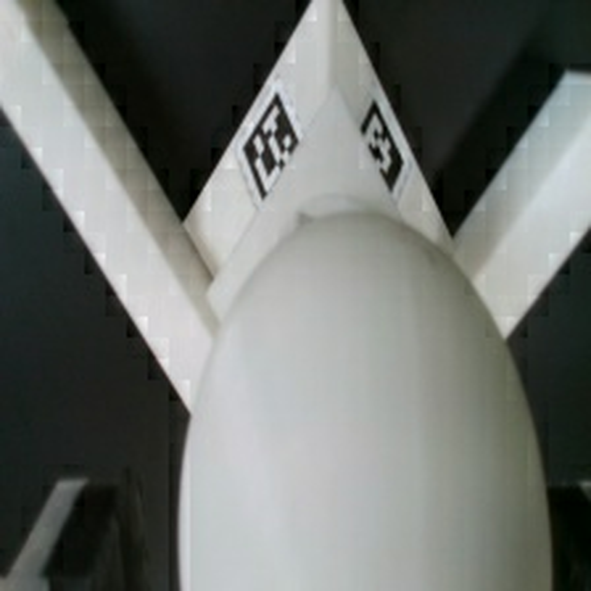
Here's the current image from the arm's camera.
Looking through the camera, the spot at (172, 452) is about 21.0 centimetres away.
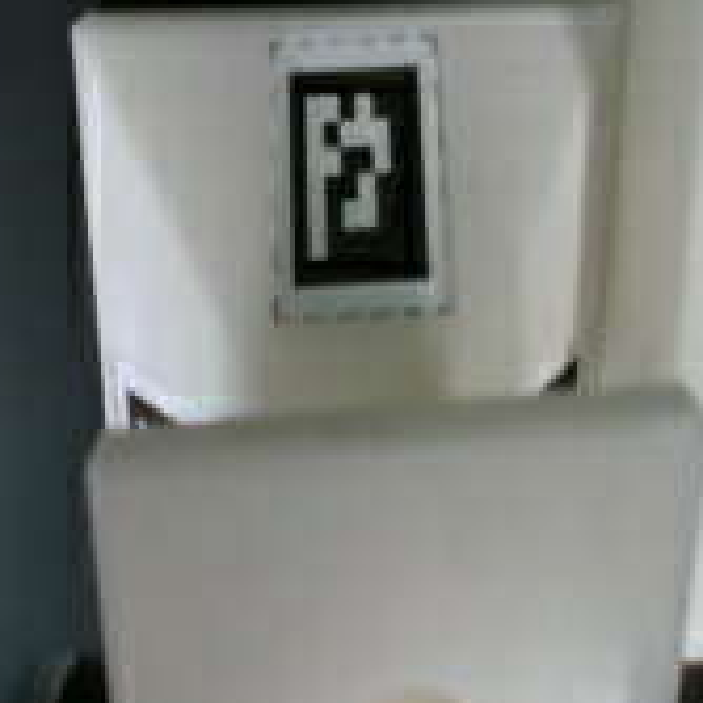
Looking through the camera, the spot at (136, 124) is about 10.7 centimetres away.
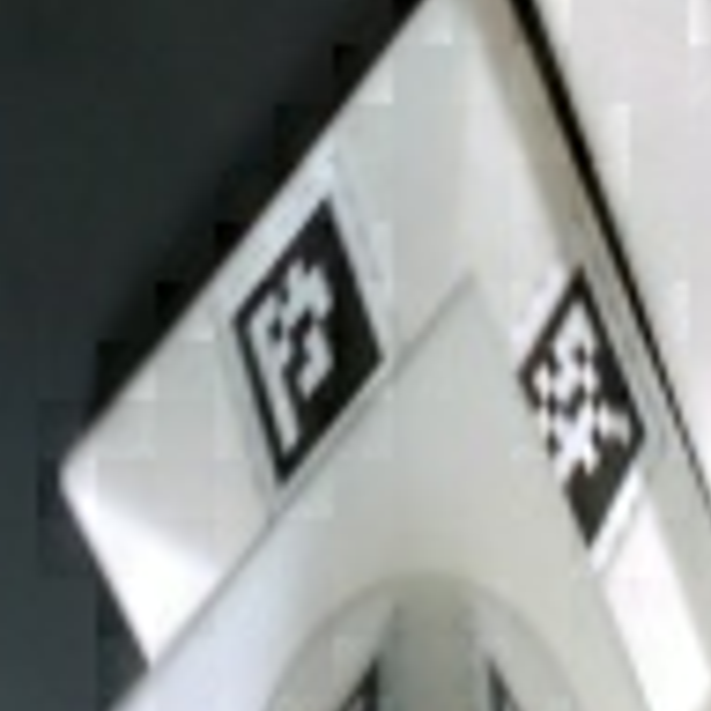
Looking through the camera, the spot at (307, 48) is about 19.6 centimetres away.
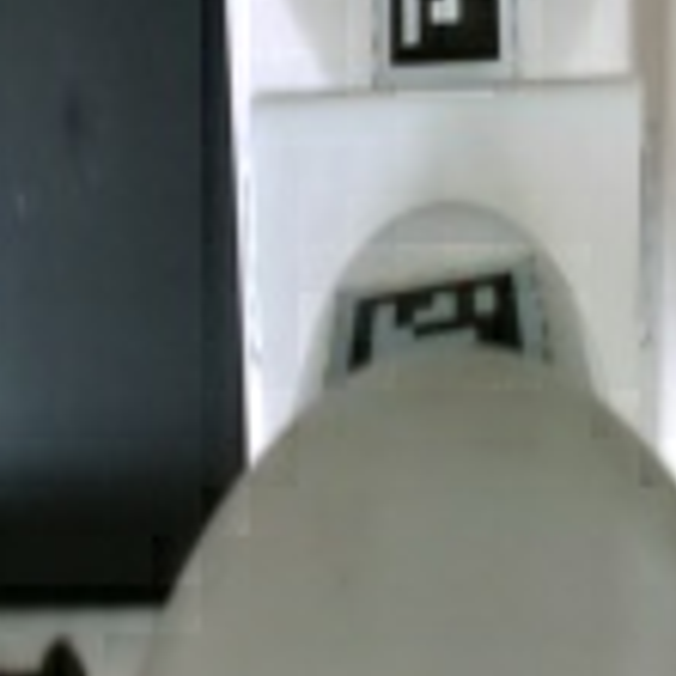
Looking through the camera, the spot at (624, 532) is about 8.2 centimetres away.
